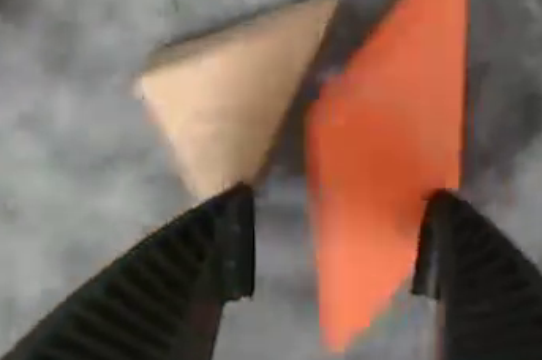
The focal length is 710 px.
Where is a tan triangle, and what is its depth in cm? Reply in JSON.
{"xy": [231, 90], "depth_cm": 11.5}
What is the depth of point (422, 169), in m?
0.12
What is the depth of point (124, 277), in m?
0.10
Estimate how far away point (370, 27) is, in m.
0.12
